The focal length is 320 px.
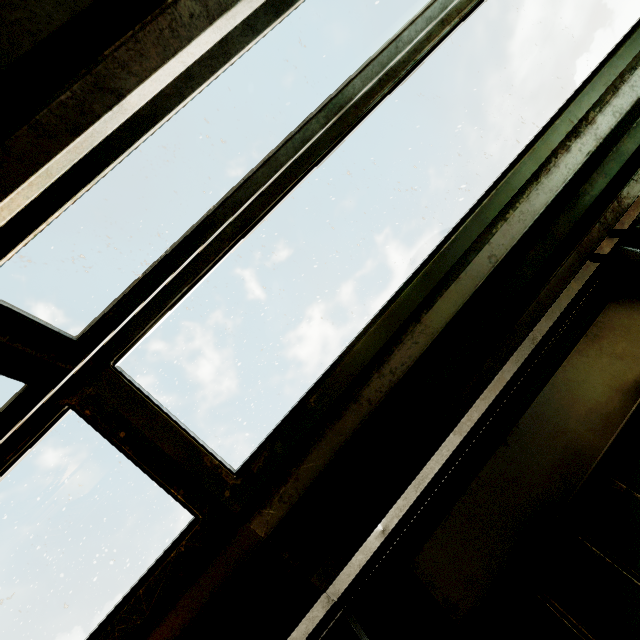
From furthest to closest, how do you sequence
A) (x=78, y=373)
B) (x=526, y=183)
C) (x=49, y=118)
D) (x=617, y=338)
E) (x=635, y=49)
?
1. (x=635, y=49)
2. (x=526, y=183)
3. (x=617, y=338)
4. (x=78, y=373)
5. (x=49, y=118)

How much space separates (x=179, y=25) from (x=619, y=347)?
1819 millimetres

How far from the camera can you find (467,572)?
107 cm

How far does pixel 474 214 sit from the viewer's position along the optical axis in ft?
4.40

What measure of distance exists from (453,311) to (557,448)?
1.97 ft

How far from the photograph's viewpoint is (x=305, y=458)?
46.6 inches

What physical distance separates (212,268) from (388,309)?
2.27 ft

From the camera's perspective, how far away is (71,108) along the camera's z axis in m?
0.83

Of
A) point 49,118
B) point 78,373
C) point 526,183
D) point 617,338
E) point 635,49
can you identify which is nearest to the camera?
point 49,118

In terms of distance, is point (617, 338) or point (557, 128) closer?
point (617, 338)

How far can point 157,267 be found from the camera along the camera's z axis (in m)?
1.12

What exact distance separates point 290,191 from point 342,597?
5.00ft

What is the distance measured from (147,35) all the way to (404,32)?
1.02m

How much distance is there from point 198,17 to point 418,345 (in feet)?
4.12

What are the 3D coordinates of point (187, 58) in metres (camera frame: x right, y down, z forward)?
(-0.38, -0.76, 0.92)

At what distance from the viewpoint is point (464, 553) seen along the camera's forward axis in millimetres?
1099

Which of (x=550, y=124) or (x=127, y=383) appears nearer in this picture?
(x=127, y=383)

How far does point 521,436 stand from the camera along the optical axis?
1207 millimetres

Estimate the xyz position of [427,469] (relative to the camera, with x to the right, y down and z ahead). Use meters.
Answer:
(0.42, 0.58, 1.24)

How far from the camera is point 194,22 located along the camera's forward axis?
2.95ft

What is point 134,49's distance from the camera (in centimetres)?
85

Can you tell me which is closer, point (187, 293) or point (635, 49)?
point (187, 293)

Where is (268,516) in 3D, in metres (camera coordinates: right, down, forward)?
(-0.19, 0.71, 1.15)
